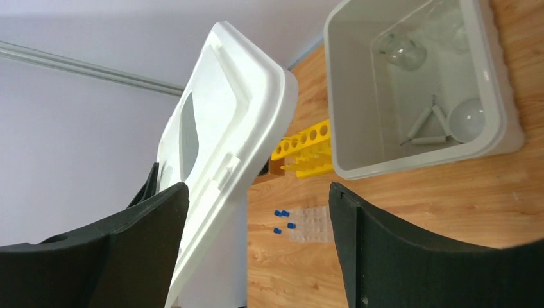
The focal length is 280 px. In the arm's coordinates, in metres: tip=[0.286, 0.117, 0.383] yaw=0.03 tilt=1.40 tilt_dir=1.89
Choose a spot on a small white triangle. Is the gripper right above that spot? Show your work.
Small white triangle: at (427, 125)
Where the gripper would land: (524, 227)
Error right in the image ≈ -0.075 m
Error up in the image ≈ 0.165 m
Image right, in the arm's axes = (cos(yaw), sin(yaw)) = (cos(0.03), sin(0.03)) = (1.000, 0.030)
Image up, in the arm's axes = (-sin(yaw), cos(yaw)) = (-0.030, 1.000)
Move = error right × image right + error up × image up = -0.075 × (1.000, 0.030) + 0.165 × (-0.030, 1.000) = (-0.080, 0.163) m
Goal = tip + move = (0.286, 0.117) + (-0.080, 0.163) = (0.206, 0.280) m
Distance to move = √((-0.080)² + 0.163²) = 0.182 m
Lined up (within 0.02 m)? 0.182 ≥ 0.02, so no
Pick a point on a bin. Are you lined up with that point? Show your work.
Bin: at (358, 115)
Where the gripper would land: (524, 227)
Error right in the image ≈ -0.137 m
Error up in the image ≈ 0.187 m
Image right, in the arm's axes = (cos(yaw), sin(yaw)) = (cos(0.03), sin(0.03)) = (1.000, 0.030)
Image up, in the arm's axes = (-sin(yaw), cos(yaw)) = (-0.030, 1.000)
Move = error right × image right + error up × image up = -0.137 × (1.000, 0.030) + 0.187 × (-0.030, 1.000) = (-0.143, 0.183) m
Goal = tip + move = (0.286, 0.117) + (-0.143, 0.183) = (0.143, 0.300) m
Distance to move = √((-0.143)² + 0.183²) = 0.232 m
Lined up (within 0.02 m)? 0.232 ≥ 0.02, so no
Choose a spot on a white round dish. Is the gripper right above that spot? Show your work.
White round dish: at (467, 119)
Where the gripper would land: (524, 227)
Error right in the image ≈ -0.013 m
Error up in the image ≈ 0.143 m
Image right, in the arm's axes = (cos(yaw), sin(yaw)) = (cos(0.03), sin(0.03)) = (1.000, 0.030)
Image up, in the arm's axes = (-sin(yaw), cos(yaw)) = (-0.030, 1.000)
Move = error right × image right + error up × image up = -0.013 × (1.000, 0.030) + 0.143 × (-0.030, 1.000) = (-0.017, 0.143) m
Goal = tip + move = (0.286, 0.117) + (-0.017, 0.143) = (0.269, 0.260) m
Distance to move = √((-0.017)² + 0.143²) = 0.144 m
Lined up (within 0.02 m)? 0.144 ≥ 0.02, so no
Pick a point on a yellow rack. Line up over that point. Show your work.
Yellow rack: at (305, 144)
Where the gripper would land: (524, 227)
Error right in the image ≈ -0.283 m
Error up in the image ≈ 0.189 m
Image right, in the arm's axes = (cos(yaw), sin(yaw)) = (cos(0.03), sin(0.03)) = (1.000, 0.030)
Image up, in the arm's axes = (-sin(yaw), cos(yaw)) = (-0.030, 1.000)
Move = error right × image right + error up × image up = -0.283 × (1.000, 0.030) + 0.189 × (-0.030, 1.000) = (-0.289, 0.181) m
Goal = tip + move = (0.286, 0.117) + (-0.289, 0.181) = (-0.003, 0.298) m
Distance to move = √((-0.289)² + 0.181²) = 0.341 m
Lined up already (within 0.02 m)? 0.341 ≥ 0.02, so no
